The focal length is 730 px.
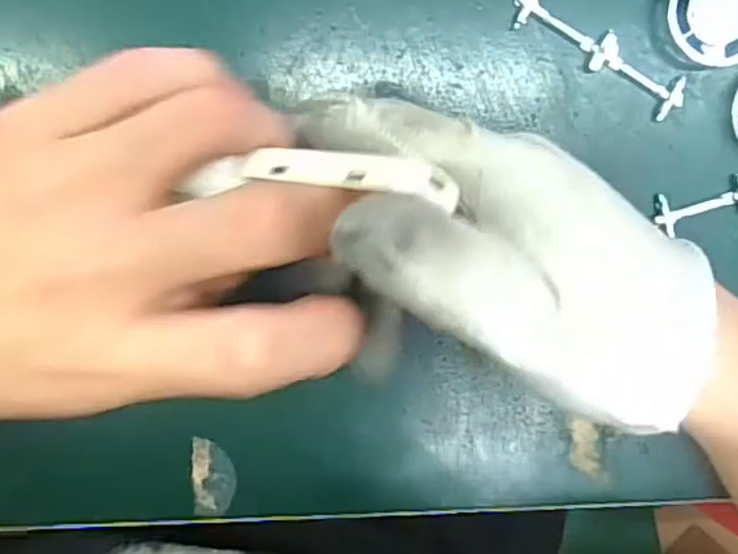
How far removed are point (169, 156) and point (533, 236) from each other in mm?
92

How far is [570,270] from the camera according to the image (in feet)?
0.589

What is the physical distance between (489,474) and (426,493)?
0.027 m

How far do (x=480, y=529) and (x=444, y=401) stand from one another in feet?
0.503

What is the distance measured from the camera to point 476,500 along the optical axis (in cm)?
29.6

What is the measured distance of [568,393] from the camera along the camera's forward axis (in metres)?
0.181

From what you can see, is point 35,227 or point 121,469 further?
point 121,469

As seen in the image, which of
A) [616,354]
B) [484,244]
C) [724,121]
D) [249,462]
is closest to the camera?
[484,244]

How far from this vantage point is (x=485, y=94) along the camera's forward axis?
0.262 metres

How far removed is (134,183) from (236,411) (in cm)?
13.4

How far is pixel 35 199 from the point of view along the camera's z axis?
175 millimetres

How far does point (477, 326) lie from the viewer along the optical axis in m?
0.167

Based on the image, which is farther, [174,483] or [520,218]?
[174,483]

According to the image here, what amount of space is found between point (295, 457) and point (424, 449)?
5.1cm

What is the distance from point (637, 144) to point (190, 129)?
6.73 inches

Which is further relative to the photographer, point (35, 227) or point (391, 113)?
point (391, 113)

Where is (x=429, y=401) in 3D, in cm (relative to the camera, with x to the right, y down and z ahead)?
(2.5, 5.0, 29.3)

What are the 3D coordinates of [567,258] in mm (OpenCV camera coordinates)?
(51, -5, 182)

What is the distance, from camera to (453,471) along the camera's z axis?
29.4 cm

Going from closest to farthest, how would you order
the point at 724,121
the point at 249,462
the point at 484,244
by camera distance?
the point at 484,244, the point at 724,121, the point at 249,462

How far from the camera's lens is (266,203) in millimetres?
160

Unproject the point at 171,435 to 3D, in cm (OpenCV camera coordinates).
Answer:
(-7.4, 5.9, 28.3)

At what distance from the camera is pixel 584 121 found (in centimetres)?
26.5
